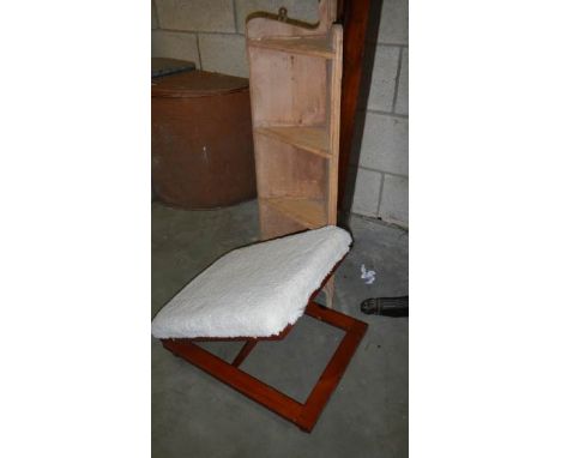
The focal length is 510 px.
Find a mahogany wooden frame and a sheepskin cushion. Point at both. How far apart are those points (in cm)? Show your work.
Mahogany wooden frame: pixel (267, 391), depth ≈ 123.7 cm
Sheepskin cushion: pixel (253, 288), depth ≈ 117.2 cm
Difference in the image plane ≈ 26.1 cm
Depth difference = 123.7 − 117.2 = 6.5 cm
Distance = √(difference in the image plane² + depth difference²) = √(26.1² + 6.5²) = 26.9 cm
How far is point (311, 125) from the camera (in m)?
1.46
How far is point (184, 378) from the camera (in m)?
1.36
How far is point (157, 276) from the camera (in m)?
1.74
